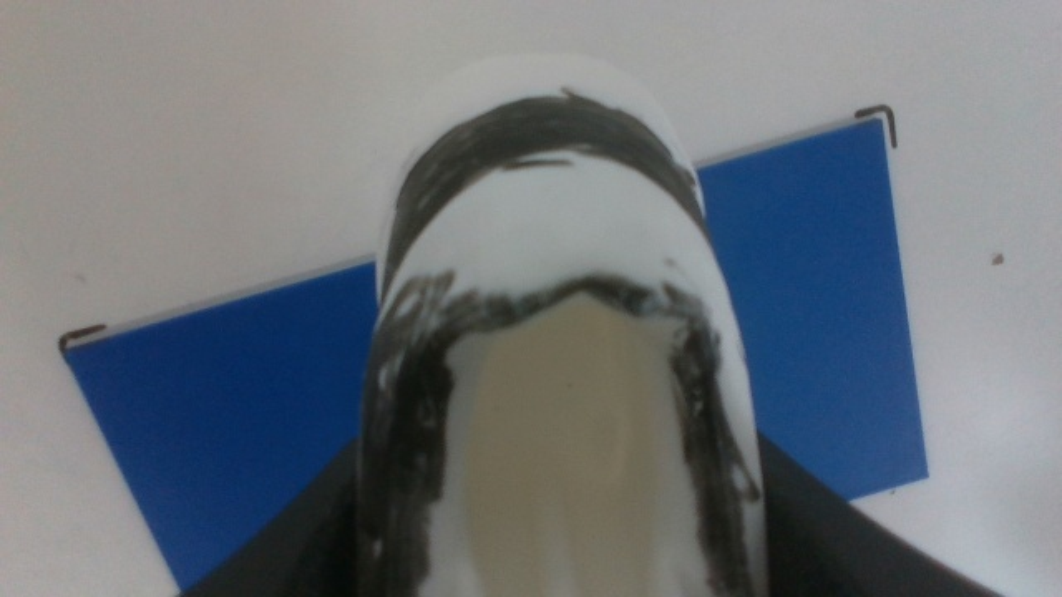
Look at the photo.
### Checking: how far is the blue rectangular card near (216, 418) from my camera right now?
187 mm

